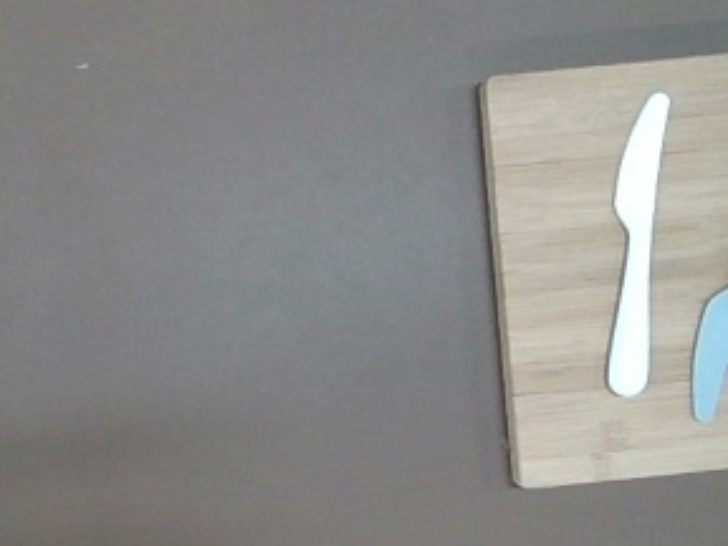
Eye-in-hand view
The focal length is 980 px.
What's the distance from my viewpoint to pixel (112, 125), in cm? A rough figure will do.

Roughly 56cm.

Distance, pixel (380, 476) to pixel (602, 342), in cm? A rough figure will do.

Roughly 15cm.

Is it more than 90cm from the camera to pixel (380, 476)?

No.

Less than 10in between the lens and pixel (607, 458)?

No.

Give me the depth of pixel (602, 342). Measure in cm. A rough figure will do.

Roughly 59cm.

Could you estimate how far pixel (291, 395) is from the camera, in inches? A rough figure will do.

Roughly 22in.

